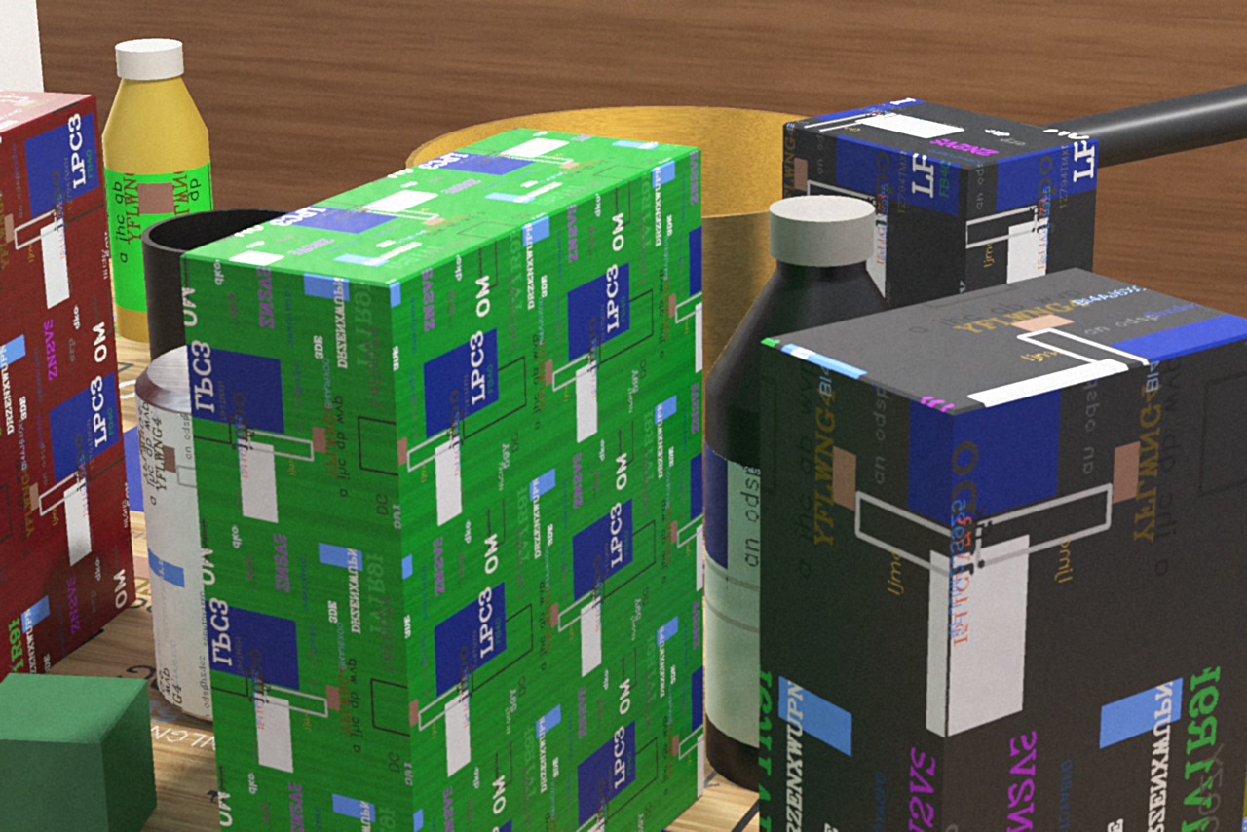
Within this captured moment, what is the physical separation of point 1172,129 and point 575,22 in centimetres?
46.9

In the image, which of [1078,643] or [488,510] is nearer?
[1078,643]

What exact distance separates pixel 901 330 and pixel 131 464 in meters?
0.522

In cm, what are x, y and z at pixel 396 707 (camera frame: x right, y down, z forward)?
(-5.4, 6.9, 61.4)

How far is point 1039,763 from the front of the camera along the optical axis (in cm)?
59.0

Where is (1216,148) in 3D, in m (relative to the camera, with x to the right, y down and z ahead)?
(0.298, -0.134, 1.299)

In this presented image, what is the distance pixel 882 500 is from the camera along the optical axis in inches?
22.46

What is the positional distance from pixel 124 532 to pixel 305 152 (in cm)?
64.9

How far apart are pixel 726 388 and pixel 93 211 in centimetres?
24.4

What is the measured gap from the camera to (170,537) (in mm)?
797

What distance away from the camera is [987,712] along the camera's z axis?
0.575m

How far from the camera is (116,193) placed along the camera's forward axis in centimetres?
118.9

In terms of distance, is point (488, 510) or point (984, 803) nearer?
point (984, 803)

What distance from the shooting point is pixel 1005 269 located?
2.715 ft

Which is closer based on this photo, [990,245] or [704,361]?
[990,245]

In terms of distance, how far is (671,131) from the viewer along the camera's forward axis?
1.141 metres

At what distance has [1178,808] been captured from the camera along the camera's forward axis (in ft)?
2.048

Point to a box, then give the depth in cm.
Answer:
(458, 495), 61.8 cm
